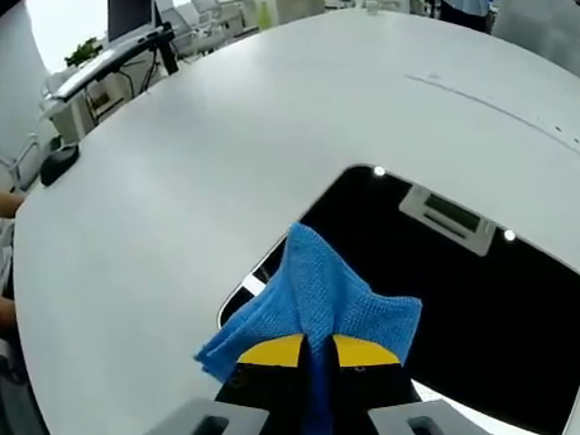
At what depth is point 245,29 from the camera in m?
3.612

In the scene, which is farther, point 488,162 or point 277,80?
point 277,80

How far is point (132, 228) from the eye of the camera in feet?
0.729

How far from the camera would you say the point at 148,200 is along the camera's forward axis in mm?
242

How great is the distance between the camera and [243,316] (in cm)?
12.9

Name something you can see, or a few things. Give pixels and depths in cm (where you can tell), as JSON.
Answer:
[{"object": "white table", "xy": [214, 148], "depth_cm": 27.3}, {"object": "blue cleaning cloth", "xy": [321, 300], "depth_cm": 12.1}, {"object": "dark rectangular mirror", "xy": [479, 300]}]

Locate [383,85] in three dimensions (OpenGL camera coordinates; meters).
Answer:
(0.123, 0.177, -0.310)

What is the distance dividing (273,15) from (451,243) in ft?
13.964

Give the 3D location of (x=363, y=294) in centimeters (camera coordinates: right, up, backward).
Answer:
(3.5, -3.7, -12.0)

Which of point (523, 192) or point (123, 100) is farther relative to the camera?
point (123, 100)

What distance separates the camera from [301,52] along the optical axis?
0.436m

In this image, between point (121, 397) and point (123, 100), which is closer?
point (121, 397)

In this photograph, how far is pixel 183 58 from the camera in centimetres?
227.3

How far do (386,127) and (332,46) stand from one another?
1.027ft

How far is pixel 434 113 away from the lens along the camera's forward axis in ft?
0.847

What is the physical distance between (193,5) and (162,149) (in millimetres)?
3882

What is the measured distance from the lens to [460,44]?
433 millimetres

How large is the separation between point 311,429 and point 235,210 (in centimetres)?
16.6
